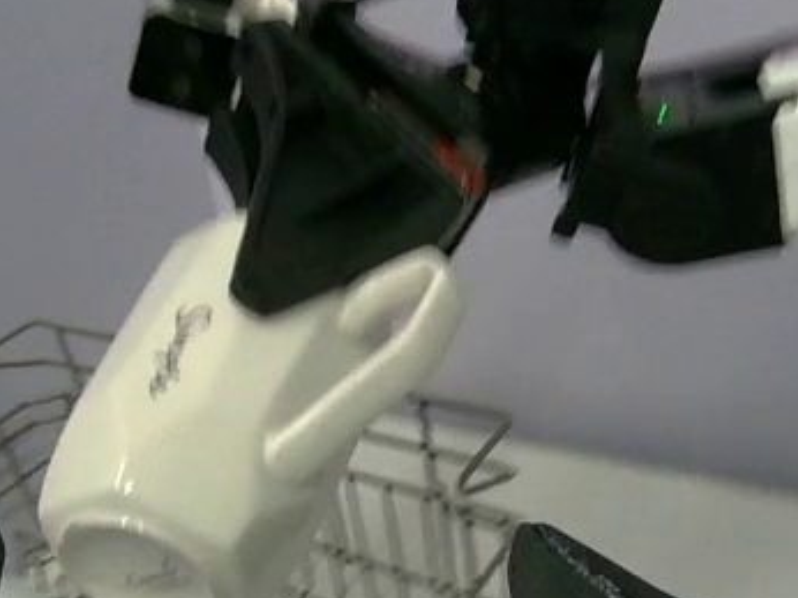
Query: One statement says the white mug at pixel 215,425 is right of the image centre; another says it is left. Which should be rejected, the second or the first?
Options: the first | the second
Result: the first
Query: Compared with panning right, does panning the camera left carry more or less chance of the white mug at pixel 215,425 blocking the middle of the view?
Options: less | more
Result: more
